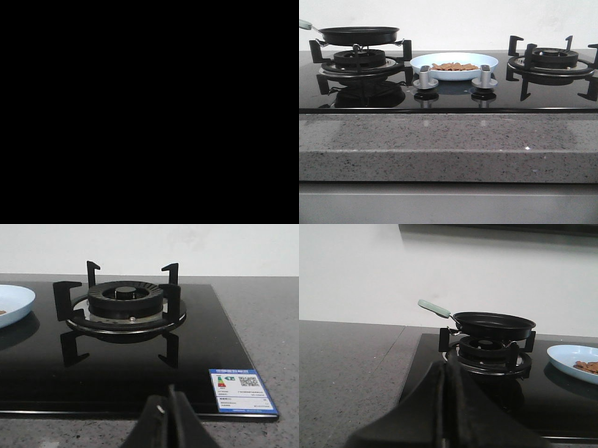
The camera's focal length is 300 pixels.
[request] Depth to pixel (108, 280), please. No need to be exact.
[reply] ~0.68 m
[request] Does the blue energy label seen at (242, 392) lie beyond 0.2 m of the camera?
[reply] Yes
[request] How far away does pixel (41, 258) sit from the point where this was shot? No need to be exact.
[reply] ~0.71 m
